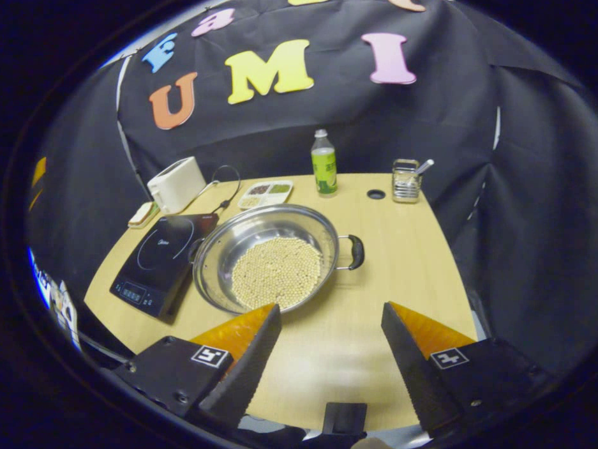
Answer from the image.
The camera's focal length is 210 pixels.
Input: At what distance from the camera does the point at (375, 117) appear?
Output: About 61.4 cm from the camera.
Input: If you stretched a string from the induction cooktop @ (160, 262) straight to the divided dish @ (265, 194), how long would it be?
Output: 38.5 cm
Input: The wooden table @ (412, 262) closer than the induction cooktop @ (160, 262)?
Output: yes
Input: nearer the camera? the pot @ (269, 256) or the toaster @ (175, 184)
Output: Going with the pot.
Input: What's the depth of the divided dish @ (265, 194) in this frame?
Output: It's 63.5 cm away.
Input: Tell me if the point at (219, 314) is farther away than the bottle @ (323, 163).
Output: no
